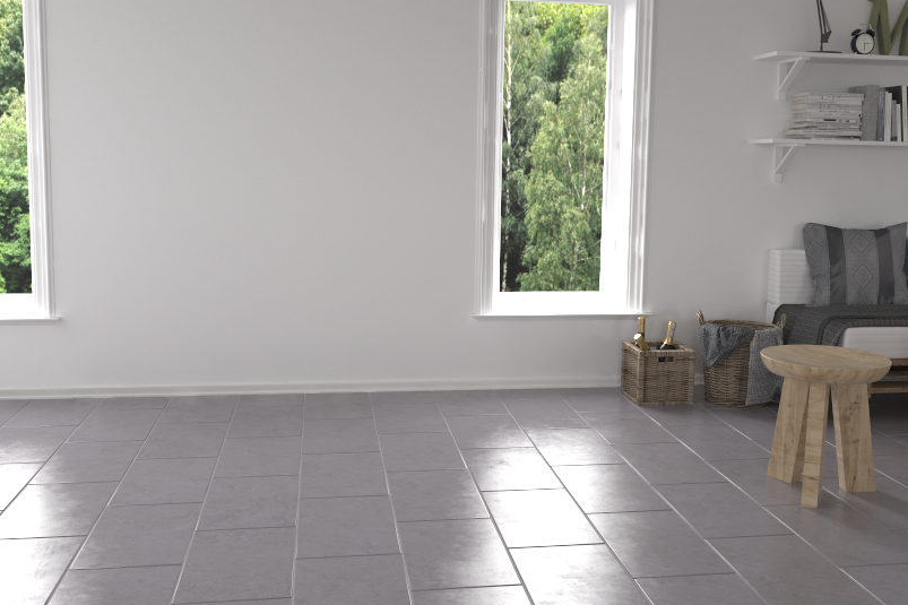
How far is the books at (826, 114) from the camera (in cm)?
500.0
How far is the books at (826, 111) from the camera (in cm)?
501.0
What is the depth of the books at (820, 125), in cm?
501.6
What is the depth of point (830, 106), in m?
4.992
